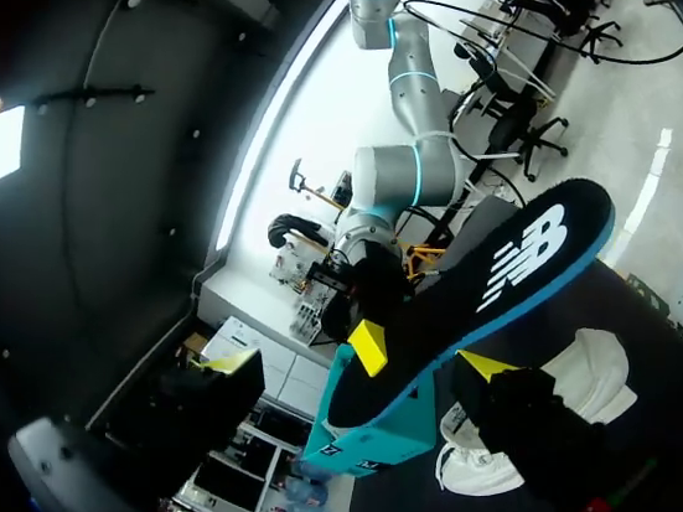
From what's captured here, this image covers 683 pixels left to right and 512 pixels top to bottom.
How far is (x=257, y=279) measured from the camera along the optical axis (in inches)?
163.11

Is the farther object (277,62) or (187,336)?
(187,336)

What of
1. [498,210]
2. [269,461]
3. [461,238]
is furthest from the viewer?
[269,461]

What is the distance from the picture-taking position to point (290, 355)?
356.1cm

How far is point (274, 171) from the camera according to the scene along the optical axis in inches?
133.64

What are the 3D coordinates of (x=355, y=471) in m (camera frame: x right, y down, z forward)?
(0.024, 0.502, 0.455)

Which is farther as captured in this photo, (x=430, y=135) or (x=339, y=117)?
(x=339, y=117)

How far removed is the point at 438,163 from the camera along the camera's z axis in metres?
0.347

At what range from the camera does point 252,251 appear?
3959 millimetres

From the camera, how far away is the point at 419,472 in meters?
0.339

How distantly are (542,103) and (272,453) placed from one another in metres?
4.985

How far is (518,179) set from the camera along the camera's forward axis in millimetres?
1906

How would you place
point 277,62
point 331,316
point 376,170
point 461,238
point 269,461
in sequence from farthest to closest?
1. point 277,62
2. point 269,461
3. point 461,238
4. point 376,170
5. point 331,316

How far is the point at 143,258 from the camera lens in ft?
9.658

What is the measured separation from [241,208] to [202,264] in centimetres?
104.6

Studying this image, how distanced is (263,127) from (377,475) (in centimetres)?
326.2

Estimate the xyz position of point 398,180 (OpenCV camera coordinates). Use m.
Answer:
(0.080, -0.107, 0.353)

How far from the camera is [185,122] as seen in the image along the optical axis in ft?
8.326

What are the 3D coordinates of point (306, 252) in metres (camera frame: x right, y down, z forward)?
(-0.489, -0.054, 3.672)

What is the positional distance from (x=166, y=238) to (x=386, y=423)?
13.349ft

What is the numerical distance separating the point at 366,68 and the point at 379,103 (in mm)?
517

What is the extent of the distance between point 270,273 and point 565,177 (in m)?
3.939

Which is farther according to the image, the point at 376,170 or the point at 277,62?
the point at 277,62
